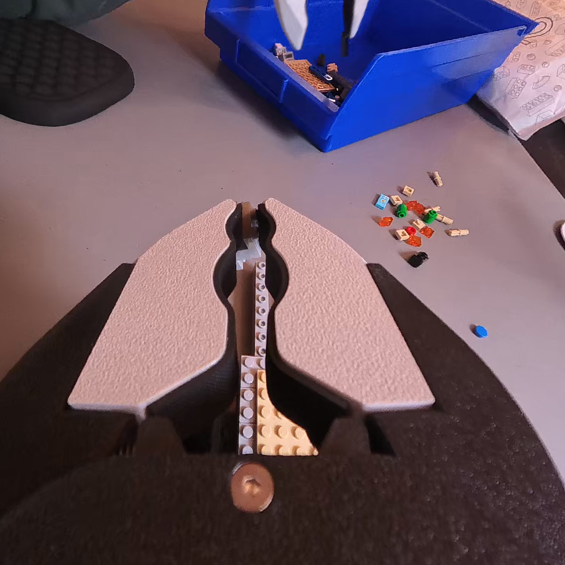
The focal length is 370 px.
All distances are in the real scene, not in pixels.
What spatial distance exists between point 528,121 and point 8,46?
1.789 feet

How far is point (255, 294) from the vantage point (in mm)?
227

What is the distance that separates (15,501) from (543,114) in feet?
1.78

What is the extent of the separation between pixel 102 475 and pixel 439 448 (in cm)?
5.0

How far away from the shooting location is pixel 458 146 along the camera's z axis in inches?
15.86

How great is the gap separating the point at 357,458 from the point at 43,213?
10.00 inches

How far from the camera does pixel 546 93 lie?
1.363 feet

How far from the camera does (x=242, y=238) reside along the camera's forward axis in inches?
5.16

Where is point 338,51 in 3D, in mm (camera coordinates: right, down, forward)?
(74, -316, 465)

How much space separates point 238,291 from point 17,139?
0.21m

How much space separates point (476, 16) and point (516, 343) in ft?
1.29

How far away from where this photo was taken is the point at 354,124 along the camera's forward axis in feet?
1.06

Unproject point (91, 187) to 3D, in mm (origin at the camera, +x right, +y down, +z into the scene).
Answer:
(-141, -72, 252)

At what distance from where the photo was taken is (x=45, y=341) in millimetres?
73

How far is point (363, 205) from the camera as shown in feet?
1.03

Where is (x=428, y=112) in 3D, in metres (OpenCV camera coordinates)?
(0.163, -0.197, 0.410)

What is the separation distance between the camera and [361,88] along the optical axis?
272 mm

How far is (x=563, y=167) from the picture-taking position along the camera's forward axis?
1.413ft
